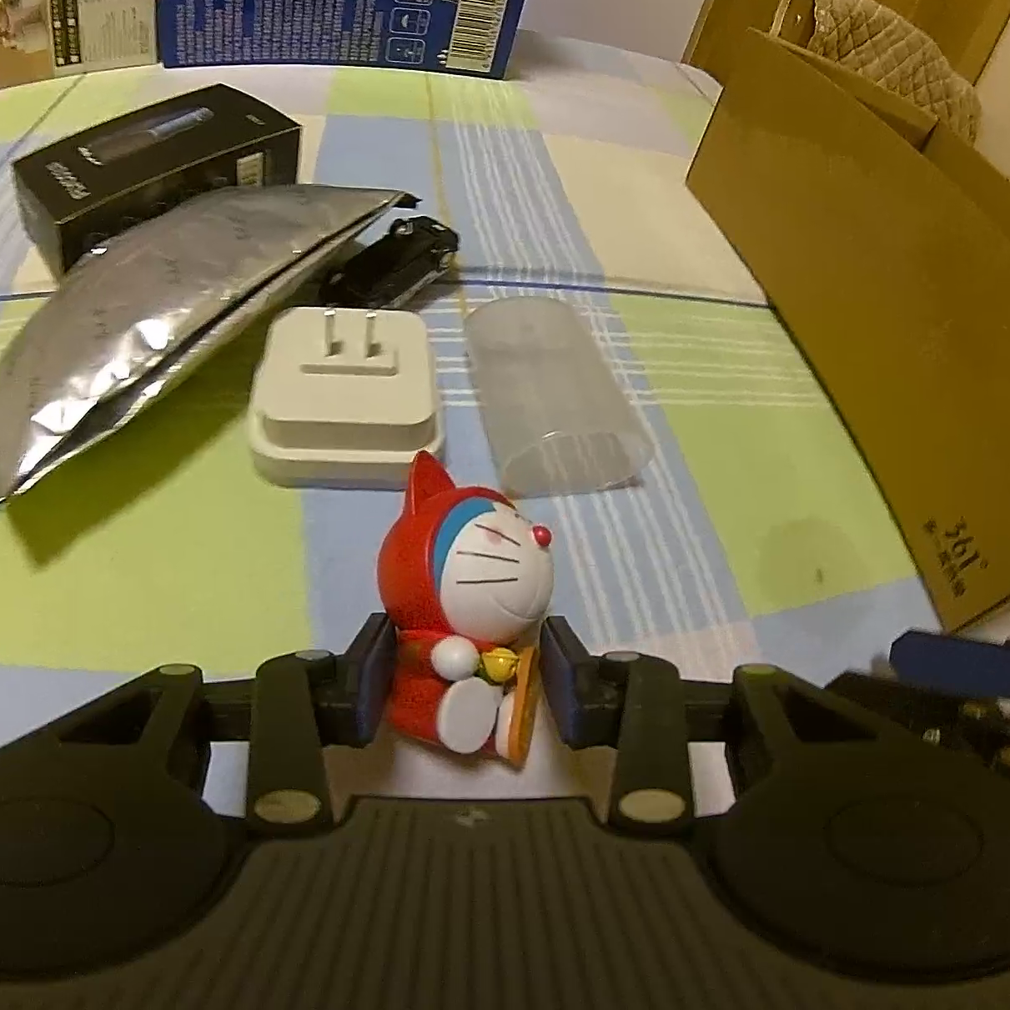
To reach the white plug adapter, the silver foil pouch would have to move horizontally in the image, toward the right.
The answer for where the black box near (101, 180) is vertically in the image relative to the white plug adapter is up.
For it to be horizontally centred in the picture, the black box near (101, 180) would have to travel to the right.
